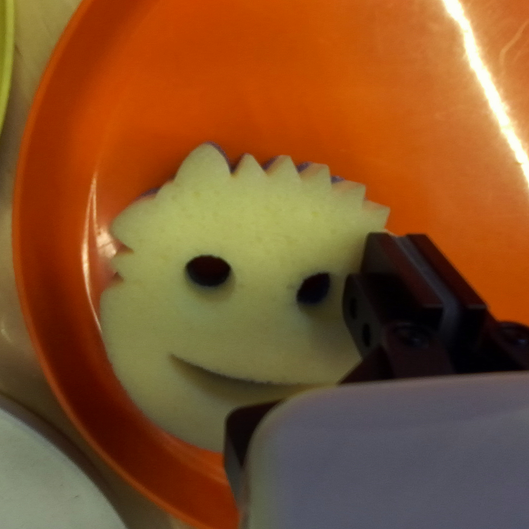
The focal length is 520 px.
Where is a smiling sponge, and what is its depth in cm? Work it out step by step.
Pixel: (224, 329)
Opposite edges: (204, 447), (260, 166)
Apparent span = sqrt((260 - 204)**2 + (447 - 166)**2) = 287 px
True span ~ 9.8 cm
Depth = focal length * true span / apparent span = 520 * 9.8 / 287 = 17.8 cm
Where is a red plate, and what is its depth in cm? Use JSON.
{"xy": [472, 105], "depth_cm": 18.2}
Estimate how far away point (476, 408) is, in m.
0.075
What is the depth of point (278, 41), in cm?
18.0
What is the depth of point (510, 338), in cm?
11.2
